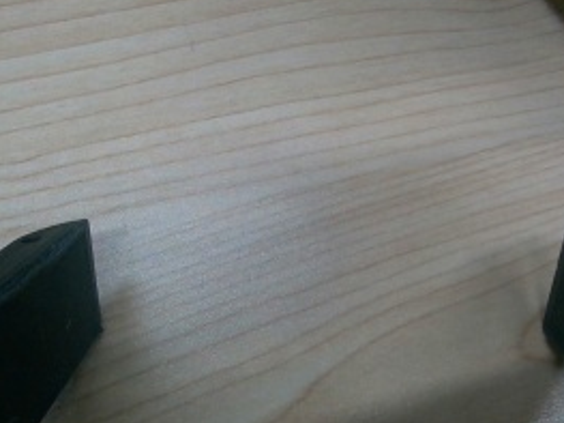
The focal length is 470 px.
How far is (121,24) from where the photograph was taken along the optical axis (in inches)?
5.40

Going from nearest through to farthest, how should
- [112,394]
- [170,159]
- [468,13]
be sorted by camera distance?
[112,394] → [170,159] → [468,13]

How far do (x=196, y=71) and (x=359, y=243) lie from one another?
2.58 inches

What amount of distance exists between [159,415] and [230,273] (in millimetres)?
32

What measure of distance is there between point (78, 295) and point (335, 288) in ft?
0.17

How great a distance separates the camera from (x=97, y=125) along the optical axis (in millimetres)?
122

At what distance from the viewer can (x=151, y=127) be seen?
122mm

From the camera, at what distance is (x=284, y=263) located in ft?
0.35

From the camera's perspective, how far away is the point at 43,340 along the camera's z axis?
0.232 ft

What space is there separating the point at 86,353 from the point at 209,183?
47mm

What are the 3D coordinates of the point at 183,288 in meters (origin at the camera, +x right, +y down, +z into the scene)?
(-0.022, 0.017, 0.103)

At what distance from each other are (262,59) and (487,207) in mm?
72

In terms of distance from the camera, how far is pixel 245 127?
4.80 inches

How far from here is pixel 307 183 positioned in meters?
0.12

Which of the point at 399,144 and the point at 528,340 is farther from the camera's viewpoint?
the point at 399,144

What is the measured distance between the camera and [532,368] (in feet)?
0.32

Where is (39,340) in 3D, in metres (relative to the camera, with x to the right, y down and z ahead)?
(-0.037, 0.020, 0.069)

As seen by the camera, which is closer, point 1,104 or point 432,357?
point 432,357

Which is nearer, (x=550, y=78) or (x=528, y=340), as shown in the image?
(x=528, y=340)

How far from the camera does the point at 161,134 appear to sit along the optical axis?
121 millimetres

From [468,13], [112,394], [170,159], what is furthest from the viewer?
[468,13]

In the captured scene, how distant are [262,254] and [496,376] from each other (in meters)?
0.06

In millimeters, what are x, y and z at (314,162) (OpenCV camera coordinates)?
(8, -12, 118)
